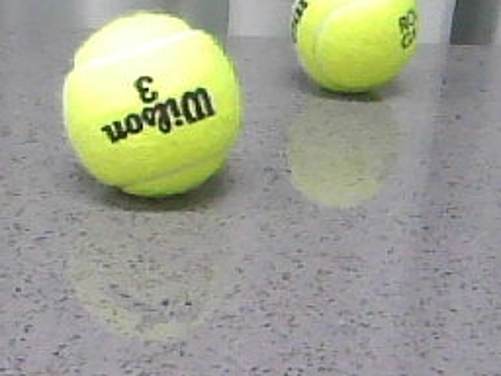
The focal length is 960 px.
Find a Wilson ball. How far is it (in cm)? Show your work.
Position in the image: (153, 104)
Endpoints: (152, 12), (152, 196)
Apparent size = 196 − 12 = 184 px
Actual size ≈ 6.5 cm
Depth = focal length × actual size / apparent size = 960 × 6.5 / 184 = 33.9 cm
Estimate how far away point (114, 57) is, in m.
0.338
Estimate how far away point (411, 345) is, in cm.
28.6
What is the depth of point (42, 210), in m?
0.364
